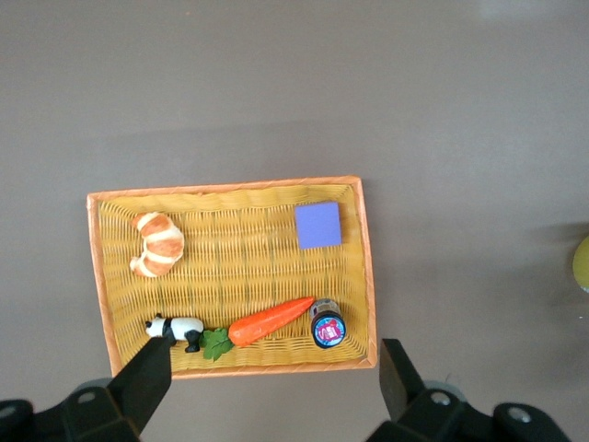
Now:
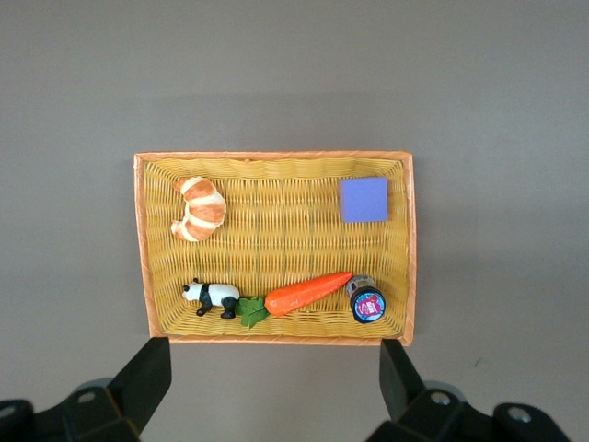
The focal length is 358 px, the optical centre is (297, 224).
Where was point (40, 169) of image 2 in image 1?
out of view
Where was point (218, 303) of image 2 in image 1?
[182, 337]
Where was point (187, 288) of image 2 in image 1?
[149, 324]
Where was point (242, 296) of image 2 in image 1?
[206, 328]
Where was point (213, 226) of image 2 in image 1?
[172, 260]
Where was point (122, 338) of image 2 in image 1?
[87, 380]
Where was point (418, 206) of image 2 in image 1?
[374, 227]
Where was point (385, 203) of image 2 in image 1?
[338, 228]
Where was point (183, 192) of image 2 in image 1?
[140, 229]
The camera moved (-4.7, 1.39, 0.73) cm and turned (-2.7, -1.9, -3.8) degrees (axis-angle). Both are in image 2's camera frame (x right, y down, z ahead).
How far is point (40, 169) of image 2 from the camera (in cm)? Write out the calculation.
Match in image 1: out of view, so can't triangulate
Estimated depth ≈ 57.2 cm
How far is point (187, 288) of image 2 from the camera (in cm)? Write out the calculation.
Match in image 1: (149, 324)
Lens distortion: small
Corrected for the turn = (149, 324) rotated by (2.7, 1.9, 3.8) degrees = (159, 296)
Shift in x = 159 − 187 = -28 px
Pixels from centre = 159 − 297 = -138 px
Depth = (focal length × move right − pixels from centre × move ahead) / shift = (358 × (-4.7) − (-138) × 0.73) / (-28) = (-1682.6 − (-100.74)) / (-28) = -1581.86 / (-28) = 56.5 cm
